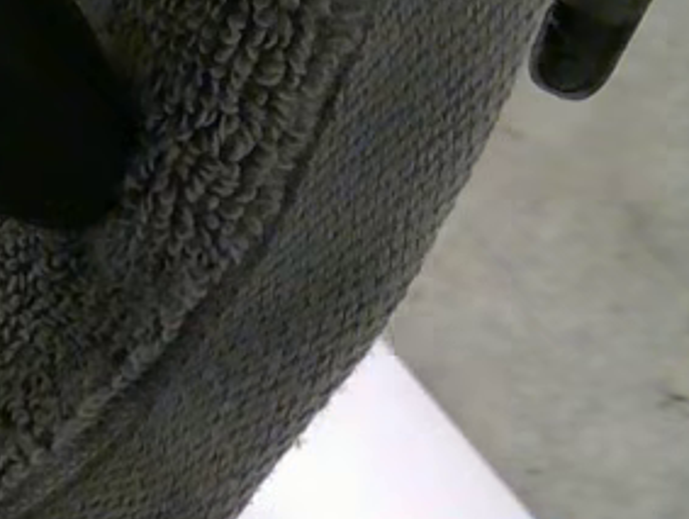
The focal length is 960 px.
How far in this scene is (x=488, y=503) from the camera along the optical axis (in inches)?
21.85

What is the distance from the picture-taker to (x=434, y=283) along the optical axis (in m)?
0.61

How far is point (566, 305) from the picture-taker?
1.913 feet

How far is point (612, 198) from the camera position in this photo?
573 millimetres

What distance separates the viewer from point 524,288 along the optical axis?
0.59 metres

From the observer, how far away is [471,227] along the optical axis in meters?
0.60

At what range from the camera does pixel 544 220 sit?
585 mm

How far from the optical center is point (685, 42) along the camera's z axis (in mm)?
557

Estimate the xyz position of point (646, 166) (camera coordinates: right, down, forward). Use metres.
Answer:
(0.164, -0.050, 0.566)

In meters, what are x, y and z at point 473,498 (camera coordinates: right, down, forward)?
(0.070, 0.133, 0.546)

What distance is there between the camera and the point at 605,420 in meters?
0.58
